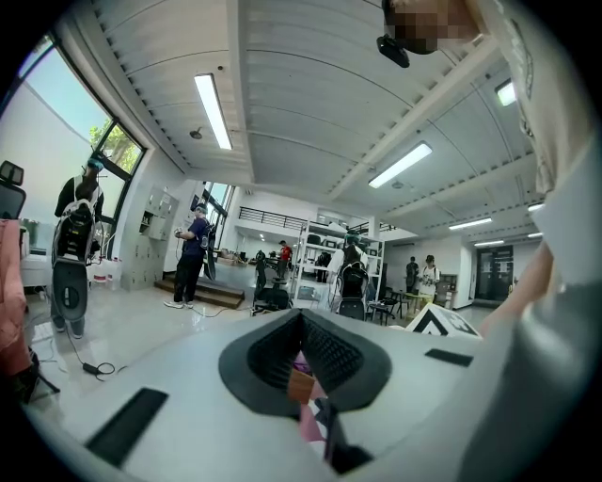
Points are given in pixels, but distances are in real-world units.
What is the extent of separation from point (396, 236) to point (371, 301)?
9.706 feet

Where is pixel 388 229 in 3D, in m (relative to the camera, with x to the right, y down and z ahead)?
(3.237, -0.382, 4.648)

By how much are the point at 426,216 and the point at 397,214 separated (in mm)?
975

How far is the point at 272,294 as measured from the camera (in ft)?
7.460

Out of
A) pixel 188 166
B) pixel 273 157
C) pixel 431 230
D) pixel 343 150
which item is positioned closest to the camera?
pixel 343 150

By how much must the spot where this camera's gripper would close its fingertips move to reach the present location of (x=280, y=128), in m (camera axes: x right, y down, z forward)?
(-0.285, -1.701, 1.667)

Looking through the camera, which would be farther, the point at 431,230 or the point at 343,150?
the point at 431,230

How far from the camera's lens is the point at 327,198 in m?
3.579

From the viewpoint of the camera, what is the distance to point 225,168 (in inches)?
117.20

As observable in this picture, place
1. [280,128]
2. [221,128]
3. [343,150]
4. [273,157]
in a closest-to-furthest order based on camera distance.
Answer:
[221,128]
[280,128]
[343,150]
[273,157]

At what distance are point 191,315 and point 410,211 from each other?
5039 millimetres

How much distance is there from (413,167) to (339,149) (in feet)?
4.439

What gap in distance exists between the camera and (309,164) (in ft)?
8.297

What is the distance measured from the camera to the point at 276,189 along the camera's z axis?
131.18 inches

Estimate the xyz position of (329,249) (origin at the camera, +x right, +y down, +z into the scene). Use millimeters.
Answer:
(625, 212, 2903)

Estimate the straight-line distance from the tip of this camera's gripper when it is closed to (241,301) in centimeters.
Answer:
309.9

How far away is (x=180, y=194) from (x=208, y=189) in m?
1.624

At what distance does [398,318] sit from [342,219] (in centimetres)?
373.7

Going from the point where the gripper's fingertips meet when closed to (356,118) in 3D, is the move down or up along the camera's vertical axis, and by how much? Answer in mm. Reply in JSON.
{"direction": "up", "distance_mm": 1598}

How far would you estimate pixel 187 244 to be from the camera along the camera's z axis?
1.761m

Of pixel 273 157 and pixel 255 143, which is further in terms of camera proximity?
pixel 273 157

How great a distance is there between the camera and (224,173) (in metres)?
3.018

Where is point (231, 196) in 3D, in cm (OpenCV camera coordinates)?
(-251.9, -162.2, 488.0)

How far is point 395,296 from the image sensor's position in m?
3.232

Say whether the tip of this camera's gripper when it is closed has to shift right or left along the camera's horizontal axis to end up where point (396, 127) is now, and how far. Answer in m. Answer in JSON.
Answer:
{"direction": "right", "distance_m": 1.215}

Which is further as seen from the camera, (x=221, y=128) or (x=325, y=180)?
(x=325, y=180)

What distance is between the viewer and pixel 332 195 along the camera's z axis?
132.44 inches
